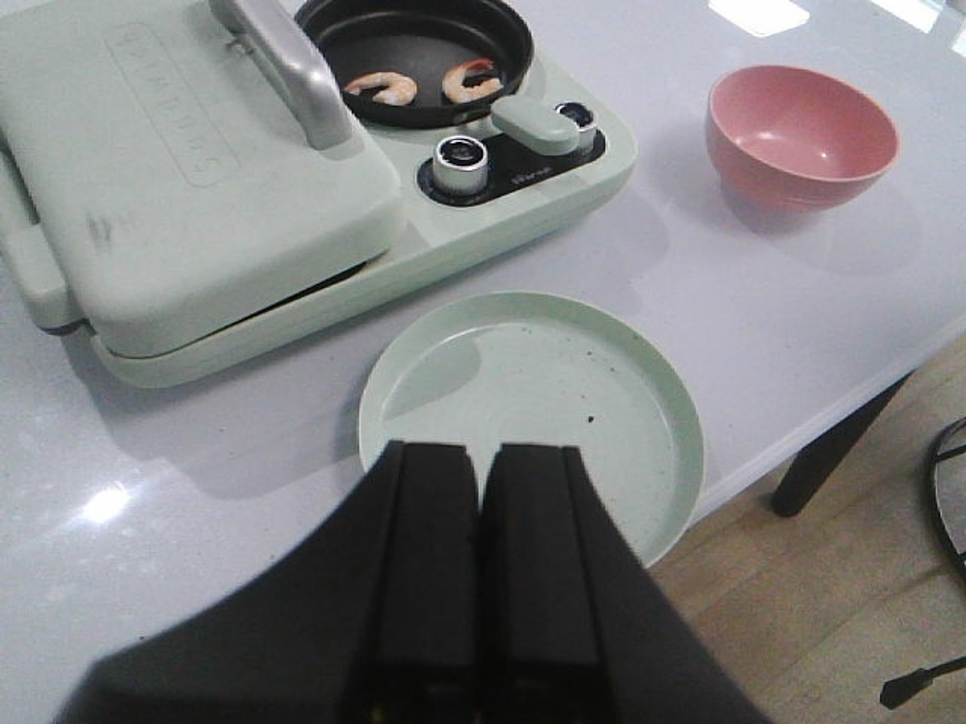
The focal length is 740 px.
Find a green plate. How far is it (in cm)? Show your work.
Location: (498, 368)
Edge pixels: (383, 354), (703, 464)
Apparent size = sqrt((703 - 383)^2 + (464 - 354)^2) = 338 px
True size: about 18.4 cm
Distance = focal length * true size / apparent size = 740 * 18.4 / 338 = 40.3 cm
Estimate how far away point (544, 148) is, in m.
0.43
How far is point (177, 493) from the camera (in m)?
0.38
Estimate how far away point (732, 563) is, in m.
1.24
